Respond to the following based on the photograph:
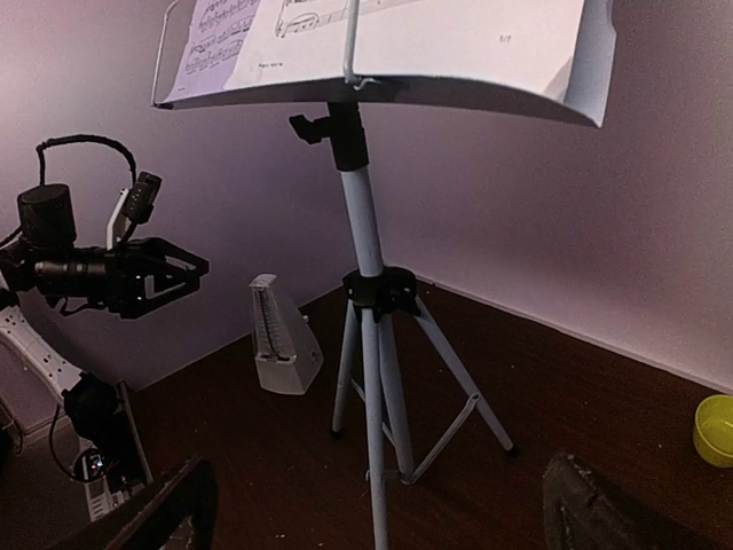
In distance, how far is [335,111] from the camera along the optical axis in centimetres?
25.2

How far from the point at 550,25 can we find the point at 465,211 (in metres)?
0.721

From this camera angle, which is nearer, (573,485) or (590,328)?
(573,485)

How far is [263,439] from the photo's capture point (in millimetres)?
551

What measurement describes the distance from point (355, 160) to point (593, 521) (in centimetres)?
24.9

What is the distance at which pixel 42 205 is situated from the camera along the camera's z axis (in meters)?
0.285

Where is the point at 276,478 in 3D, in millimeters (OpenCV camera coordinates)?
(-134, 288, 481)

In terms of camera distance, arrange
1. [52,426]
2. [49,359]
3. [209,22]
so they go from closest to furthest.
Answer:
[209,22], [49,359], [52,426]

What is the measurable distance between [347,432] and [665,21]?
759mm

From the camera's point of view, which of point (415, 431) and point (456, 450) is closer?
point (456, 450)

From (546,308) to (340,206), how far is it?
55.8 cm

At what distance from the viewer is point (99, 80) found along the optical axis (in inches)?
21.65

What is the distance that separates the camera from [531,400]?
537 millimetres

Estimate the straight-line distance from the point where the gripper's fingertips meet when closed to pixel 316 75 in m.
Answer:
0.154

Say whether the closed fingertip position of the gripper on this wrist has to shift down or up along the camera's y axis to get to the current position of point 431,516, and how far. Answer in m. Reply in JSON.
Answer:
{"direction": "down", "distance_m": 0.238}

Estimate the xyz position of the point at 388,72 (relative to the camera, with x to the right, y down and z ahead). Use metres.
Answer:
(0.006, -0.069, 0.122)

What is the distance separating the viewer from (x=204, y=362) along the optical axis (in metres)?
0.753

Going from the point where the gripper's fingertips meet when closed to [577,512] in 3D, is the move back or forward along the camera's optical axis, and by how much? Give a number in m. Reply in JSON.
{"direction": "back", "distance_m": 0.021}

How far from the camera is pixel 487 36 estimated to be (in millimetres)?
97

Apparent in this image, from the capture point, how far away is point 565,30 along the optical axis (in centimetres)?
8.1

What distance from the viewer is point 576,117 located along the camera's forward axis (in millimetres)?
91

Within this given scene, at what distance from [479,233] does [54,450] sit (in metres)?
0.977

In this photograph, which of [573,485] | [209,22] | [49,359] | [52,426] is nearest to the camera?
[573,485]

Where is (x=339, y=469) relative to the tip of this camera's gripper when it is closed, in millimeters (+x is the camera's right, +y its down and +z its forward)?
(-46, 215, 394)

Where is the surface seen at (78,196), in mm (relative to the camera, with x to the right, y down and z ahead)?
(-559, -145, 585)

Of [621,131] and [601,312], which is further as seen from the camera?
[601,312]

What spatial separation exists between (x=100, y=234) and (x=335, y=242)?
0.572m
